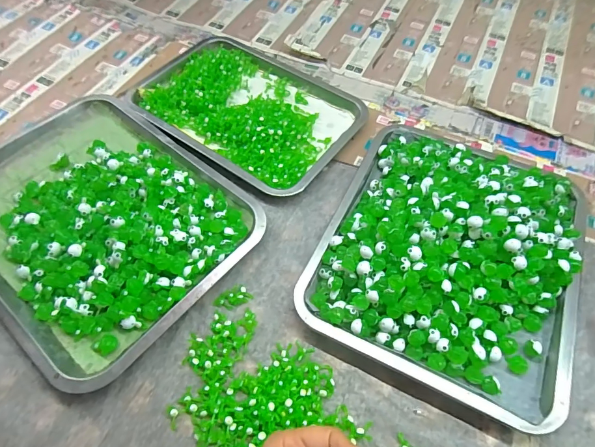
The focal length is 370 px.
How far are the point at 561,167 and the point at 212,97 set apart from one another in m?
0.49

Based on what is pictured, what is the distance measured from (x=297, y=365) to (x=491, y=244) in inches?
8.98

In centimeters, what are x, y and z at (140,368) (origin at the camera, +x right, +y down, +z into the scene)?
(-15.1, 13.9, 35.5)

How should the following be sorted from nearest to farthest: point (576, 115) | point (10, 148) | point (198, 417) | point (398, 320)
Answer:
point (198, 417) → point (398, 320) → point (10, 148) → point (576, 115)

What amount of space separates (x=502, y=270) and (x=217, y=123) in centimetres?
38.6

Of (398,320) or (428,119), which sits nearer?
(398,320)

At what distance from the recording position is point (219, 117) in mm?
501

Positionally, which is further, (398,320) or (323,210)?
(323,210)

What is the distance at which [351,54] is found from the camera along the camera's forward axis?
61.6 centimetres

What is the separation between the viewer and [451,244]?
1.237 feet

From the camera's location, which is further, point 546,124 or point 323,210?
point 546,124

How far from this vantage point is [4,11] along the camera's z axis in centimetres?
67.6

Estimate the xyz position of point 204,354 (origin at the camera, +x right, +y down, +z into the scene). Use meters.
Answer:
(-0.089, 0.126, 0.356)

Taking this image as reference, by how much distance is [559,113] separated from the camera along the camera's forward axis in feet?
1.81

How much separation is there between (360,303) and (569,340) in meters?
0.20

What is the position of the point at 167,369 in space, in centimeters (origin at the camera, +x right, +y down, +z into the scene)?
(-12.4, 14.0, 35.5)

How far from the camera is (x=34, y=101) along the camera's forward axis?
55.1 cm

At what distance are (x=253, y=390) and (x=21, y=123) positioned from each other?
1.632ft

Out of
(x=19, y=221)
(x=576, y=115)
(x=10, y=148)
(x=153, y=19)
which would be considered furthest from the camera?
(x=153, y=19)

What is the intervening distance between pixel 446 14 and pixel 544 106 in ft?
0.84

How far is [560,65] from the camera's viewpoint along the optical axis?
605 millimetres

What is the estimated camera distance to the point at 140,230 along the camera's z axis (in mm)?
389

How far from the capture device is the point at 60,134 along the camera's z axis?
506mm
